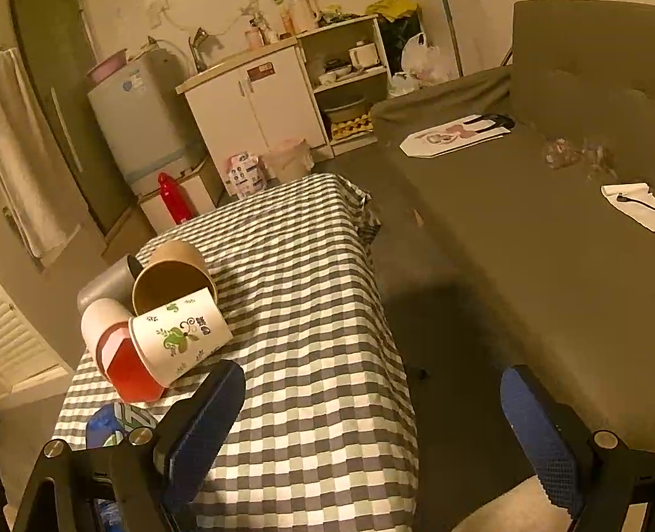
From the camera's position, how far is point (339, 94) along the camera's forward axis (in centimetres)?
201.3

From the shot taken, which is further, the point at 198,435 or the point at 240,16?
the point at 240,16

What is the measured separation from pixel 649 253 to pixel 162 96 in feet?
7.240

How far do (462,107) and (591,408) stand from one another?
1.076 meters

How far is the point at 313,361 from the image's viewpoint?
261 millimetres

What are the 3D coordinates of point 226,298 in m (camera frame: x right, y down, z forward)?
(-0.112, 0.035, 0.371)

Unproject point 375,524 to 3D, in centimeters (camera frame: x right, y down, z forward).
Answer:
(2.1, 14.3, 15.2)

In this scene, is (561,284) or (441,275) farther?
(441,275)

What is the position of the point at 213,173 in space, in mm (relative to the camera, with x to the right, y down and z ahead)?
(-753, -591, 2119)

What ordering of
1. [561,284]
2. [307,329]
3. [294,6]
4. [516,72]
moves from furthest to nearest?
[294,6], [516,72], [561,284], [307,329]

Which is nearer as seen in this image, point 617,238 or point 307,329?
point 307,329

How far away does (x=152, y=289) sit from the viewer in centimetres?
32.3

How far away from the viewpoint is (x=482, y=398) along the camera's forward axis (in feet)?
2.365

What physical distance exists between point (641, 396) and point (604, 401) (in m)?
0.057

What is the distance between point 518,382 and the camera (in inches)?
3.41

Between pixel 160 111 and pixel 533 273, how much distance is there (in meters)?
1.989

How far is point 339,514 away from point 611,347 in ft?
1.400

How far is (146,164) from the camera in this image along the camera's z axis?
186.0 centimetres

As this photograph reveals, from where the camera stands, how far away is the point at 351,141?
6.704ft

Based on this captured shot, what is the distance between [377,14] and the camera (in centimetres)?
167.4

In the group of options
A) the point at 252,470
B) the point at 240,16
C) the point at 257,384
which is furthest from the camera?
the point at 240,16

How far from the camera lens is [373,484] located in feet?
0.563

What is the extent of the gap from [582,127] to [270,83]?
5.401ft
